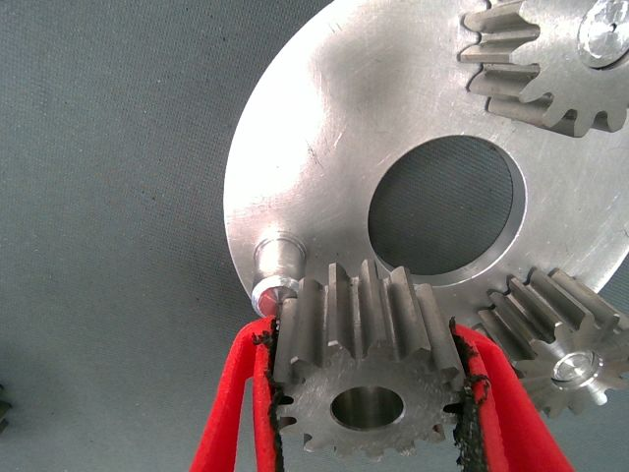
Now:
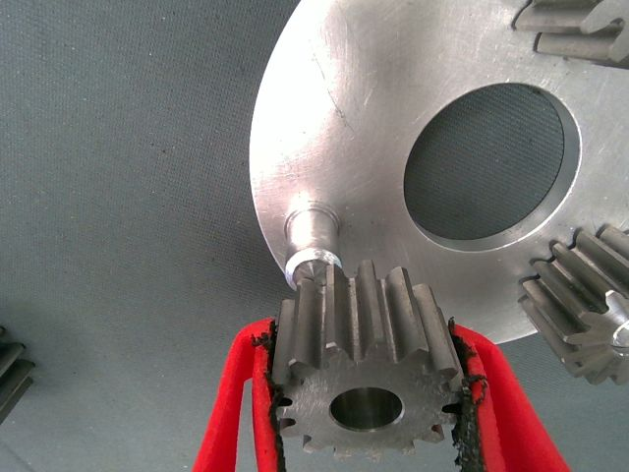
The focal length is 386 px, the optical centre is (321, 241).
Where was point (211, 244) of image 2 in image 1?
[196, 284]
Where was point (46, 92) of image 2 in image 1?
[44, 144]
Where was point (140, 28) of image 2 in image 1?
[136, 89]
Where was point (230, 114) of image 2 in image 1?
[217, 165]
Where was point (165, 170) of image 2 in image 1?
[154, 215]
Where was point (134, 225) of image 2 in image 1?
[121, 266]
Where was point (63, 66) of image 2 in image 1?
[62, 121]
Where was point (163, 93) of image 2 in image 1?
[155, 146]
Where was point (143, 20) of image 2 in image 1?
[140, 82]
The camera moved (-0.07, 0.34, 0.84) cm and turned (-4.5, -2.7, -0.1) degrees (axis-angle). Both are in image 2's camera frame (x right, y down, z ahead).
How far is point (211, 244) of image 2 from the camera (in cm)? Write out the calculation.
In image 1: (196, 284)
Lens distortion: small
Corrected for the turn = (196, 284) rotated by (4.5, 2.7, 0.1) degrees = (216, 253)
Disparity in y = 253 - 244 = 9 px, too small to triangulate
Depth ≈ 12.8 cm
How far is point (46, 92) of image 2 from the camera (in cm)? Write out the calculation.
In image 1: (44, 144)
Lens distortion: small
Corrected for the turn = (44, 144) rotated by (4.5, 2.7, 0.1) degrees = (65, 114)
Disparity in y = 114 - 92 = 22 px
Pixels from centre = 114 - 241 = -127 px
Depth = (focal length · move down - pixels from centre · move ahead) / disparity = (386 · 0.34 - (-127) · 0.84) / 22 = (131.24 - (-106.68)) / 22 = 237.92 / 22 = 10.8 cm
